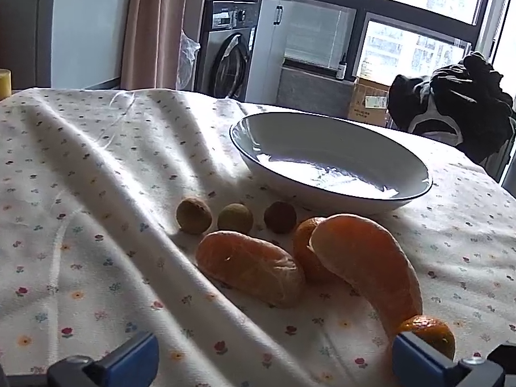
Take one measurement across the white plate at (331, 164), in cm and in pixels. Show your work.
Physical size: about 19.7 cm
Edges: (229, 133), (424, 193)
Apparent size = sqrt((424 - 229)^2 + (193 - 133)^2) = 204 px
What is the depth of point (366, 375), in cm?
23.1
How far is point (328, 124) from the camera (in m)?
0.496
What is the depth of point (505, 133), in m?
1.180
